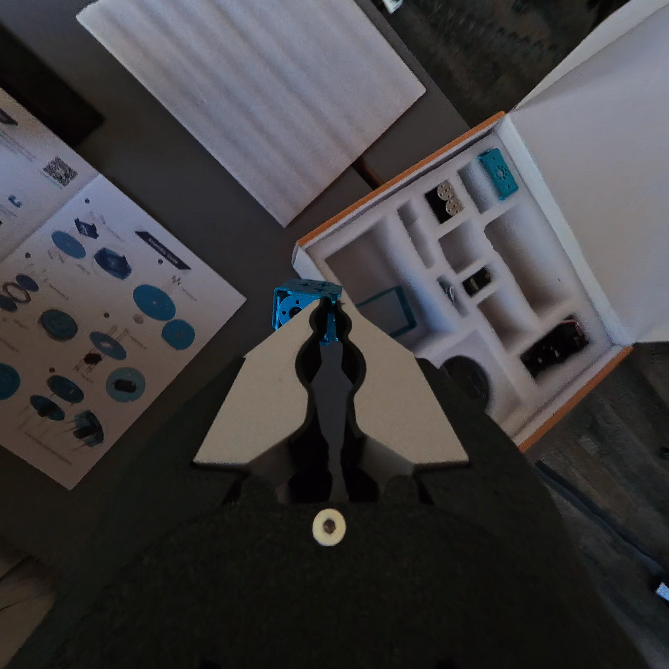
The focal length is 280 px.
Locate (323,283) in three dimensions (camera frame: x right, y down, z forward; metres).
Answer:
(-0.007, -0.033, 0.179)

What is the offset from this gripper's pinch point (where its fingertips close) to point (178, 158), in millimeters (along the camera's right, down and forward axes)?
(-183, -192, 179)

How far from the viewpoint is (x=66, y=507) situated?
1.010 ft

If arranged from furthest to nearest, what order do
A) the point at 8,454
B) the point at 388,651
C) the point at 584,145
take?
the point at 584,145 → the point at 8,454 → the point at 388,651

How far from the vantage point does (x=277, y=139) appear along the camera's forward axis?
34.9 centimetres

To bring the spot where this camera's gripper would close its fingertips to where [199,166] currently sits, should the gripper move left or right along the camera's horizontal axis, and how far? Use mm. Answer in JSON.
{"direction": "left", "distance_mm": 161}

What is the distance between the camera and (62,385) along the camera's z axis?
308 mm

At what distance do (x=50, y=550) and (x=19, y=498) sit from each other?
0.066 m

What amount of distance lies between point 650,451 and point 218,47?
228.4cm

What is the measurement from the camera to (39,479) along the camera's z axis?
0.303 metres

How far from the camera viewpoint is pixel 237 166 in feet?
1.118

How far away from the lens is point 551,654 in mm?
37

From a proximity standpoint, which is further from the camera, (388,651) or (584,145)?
(584,145)

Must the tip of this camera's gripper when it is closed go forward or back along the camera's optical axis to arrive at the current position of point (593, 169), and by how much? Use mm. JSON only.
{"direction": "forward", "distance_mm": 177}

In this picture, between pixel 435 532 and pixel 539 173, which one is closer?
pixel 435 532

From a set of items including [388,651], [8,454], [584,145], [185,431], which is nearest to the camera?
[388,651]

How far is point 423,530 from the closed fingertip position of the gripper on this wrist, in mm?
115

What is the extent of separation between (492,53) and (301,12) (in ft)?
4.821

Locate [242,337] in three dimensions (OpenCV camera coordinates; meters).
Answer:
(-0.113, 0.003, 0.345)

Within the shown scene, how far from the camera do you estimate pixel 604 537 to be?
139.7cm

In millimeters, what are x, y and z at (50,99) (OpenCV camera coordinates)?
(-309, -255, 306)

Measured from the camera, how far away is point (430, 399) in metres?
0.080

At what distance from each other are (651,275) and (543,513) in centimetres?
46.7

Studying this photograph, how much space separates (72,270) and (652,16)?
2.298ft

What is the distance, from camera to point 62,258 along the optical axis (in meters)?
0.307

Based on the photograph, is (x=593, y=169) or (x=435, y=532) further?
(x=593, y=169)

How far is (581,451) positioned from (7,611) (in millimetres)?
1890
